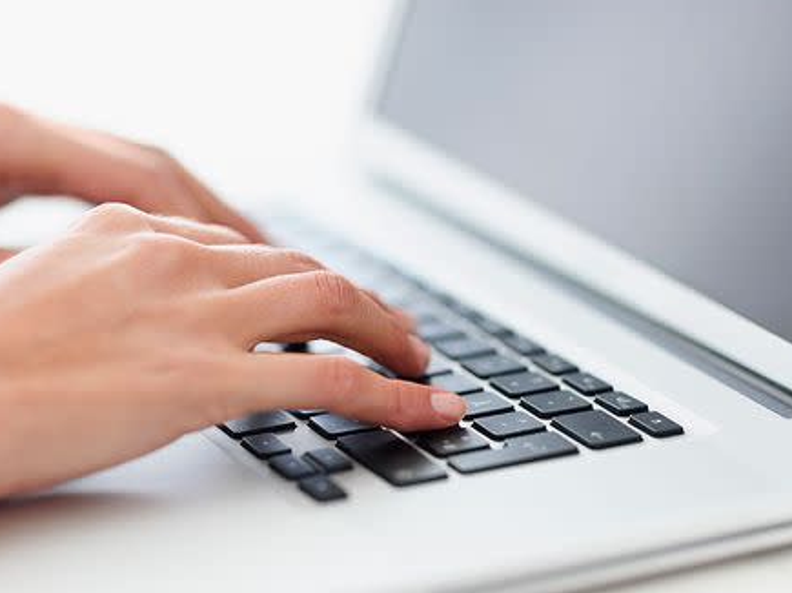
Tell me how far into the scene the laptop hinge sits, measured from the camera.
24.6 in
